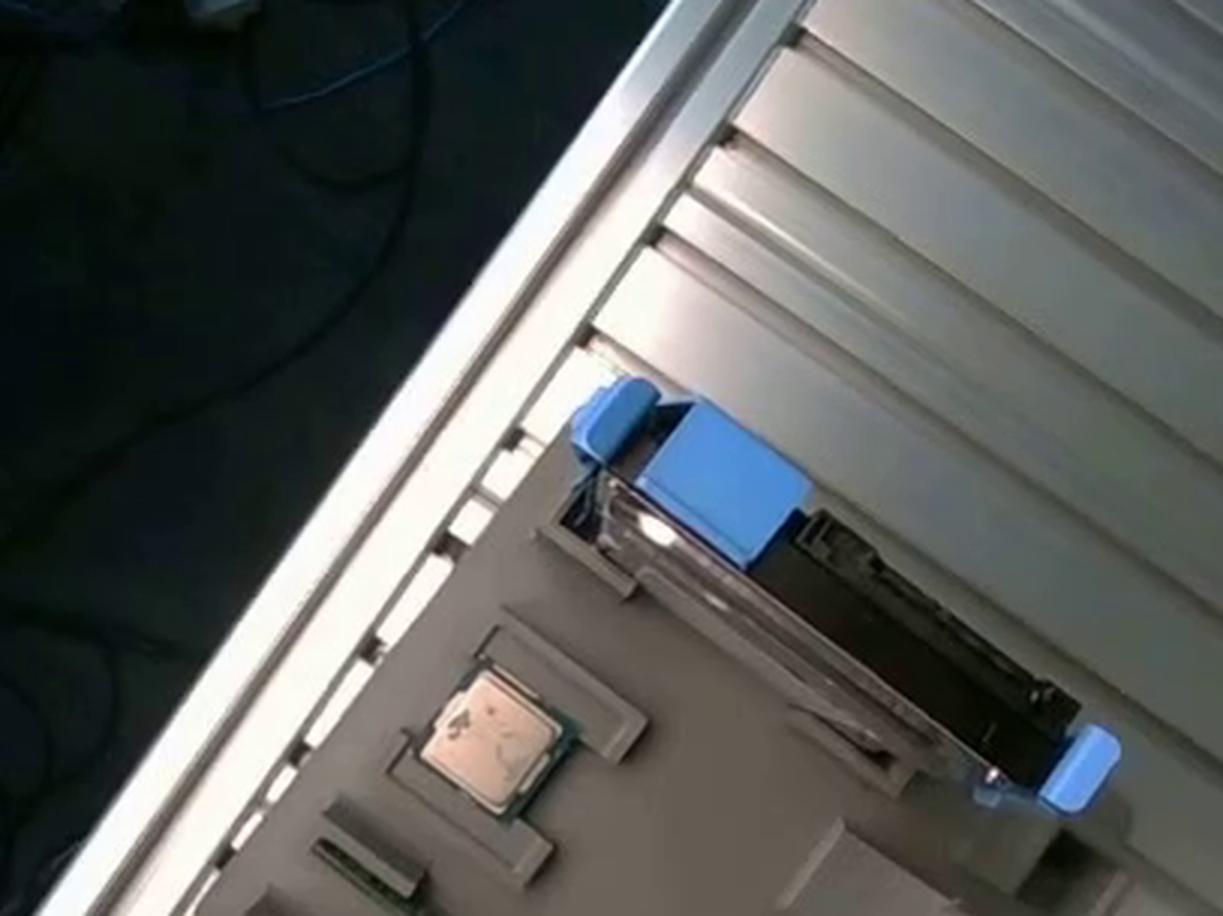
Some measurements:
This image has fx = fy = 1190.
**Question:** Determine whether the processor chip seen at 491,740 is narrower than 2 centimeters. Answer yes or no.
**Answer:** No

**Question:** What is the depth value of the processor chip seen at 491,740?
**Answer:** Approx. 351 millimeters

